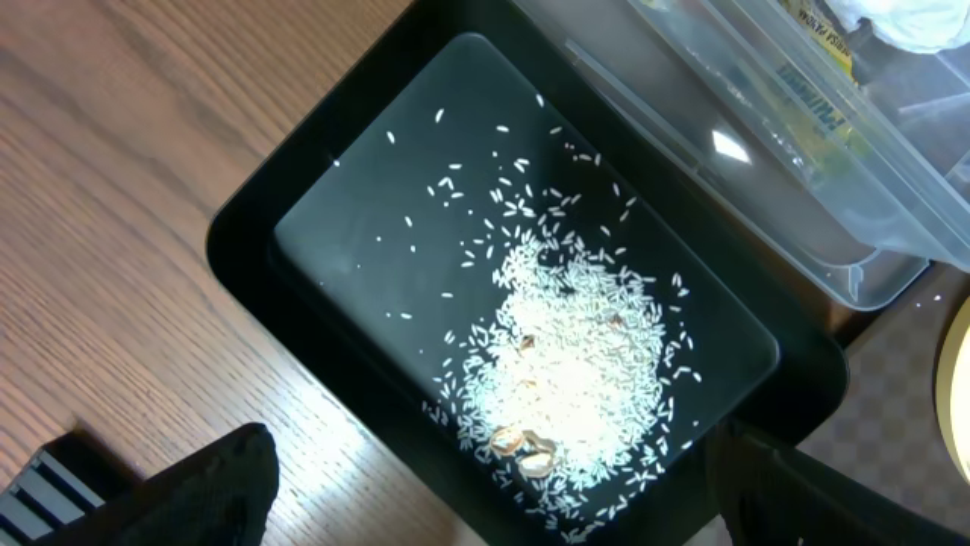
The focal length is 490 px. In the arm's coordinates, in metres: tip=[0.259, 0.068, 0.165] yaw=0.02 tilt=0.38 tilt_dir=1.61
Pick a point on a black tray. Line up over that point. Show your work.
Black tray: at (302, 213)
Going straight down, the gripper lands at: (489, 312)
Error right in the picture ≈ -0.102 m
Error up in the picture ≈ 0.054 m
Picture right, in the arm's axes = (cos(yaw), sin(yaw)) = (cos(0.02), sin(0.02)) = (1.000, 0.020)
Picture up, in the arm's axes = (-sin(yaw), cos(yaw)) = (-0.020, 1.000)
Move = error right * picture right + error up * picture up = -0.102 * (1.000, 0.020) + 0.054 * (-0.020, 1.000) = (-0.103, 0.052) m
Goal = tip + move = (0.259, 0.068) + (-0.103, 0.052) = (0.156, 0.120) m
Length of the move = sqrt((-0.103)^2 + 0.052^2) = 0.115 m
Lined up to begin with (within 0.02 m)? 0.115 >= 0.02, so no
